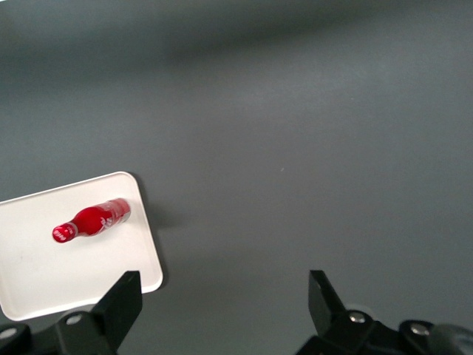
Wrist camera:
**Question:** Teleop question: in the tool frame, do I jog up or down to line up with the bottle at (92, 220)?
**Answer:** down

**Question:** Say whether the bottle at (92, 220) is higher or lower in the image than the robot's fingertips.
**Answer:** higher

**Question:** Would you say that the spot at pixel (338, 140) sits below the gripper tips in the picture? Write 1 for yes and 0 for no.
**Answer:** 0

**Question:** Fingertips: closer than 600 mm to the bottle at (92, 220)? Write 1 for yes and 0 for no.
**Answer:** 1

